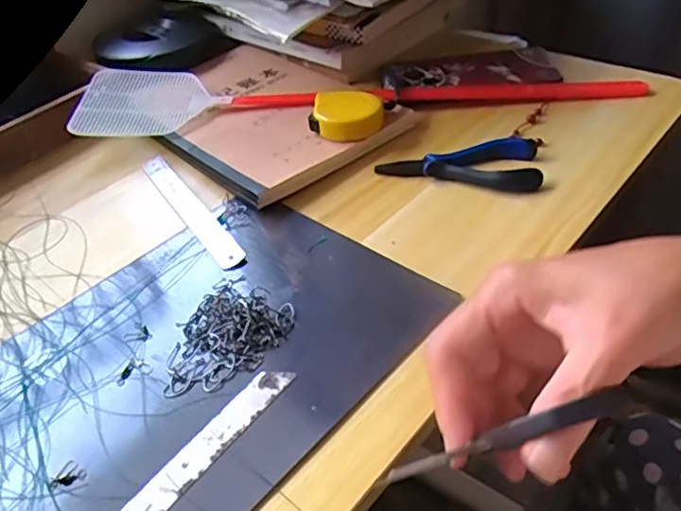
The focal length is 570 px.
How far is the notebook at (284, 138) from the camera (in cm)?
53.5
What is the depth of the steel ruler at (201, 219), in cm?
44.7
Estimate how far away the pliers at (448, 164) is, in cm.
44.4
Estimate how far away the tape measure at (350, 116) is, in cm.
48.3
